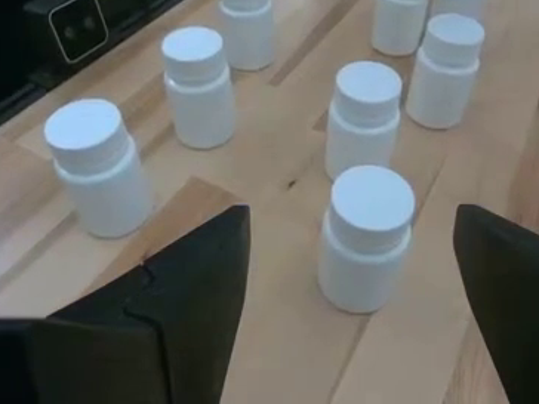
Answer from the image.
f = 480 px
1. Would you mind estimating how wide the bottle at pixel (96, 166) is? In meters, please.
Approximately 0.038 m.
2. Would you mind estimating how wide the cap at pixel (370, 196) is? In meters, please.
Approximately 0.035 m.
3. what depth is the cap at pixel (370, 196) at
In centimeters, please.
Approximately 20.3 cm.
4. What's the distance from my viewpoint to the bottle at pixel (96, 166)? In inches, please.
Approximately 9.0 in.
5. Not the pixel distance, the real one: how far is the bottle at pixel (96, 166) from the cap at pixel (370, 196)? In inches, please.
Approximately 5.1 in.
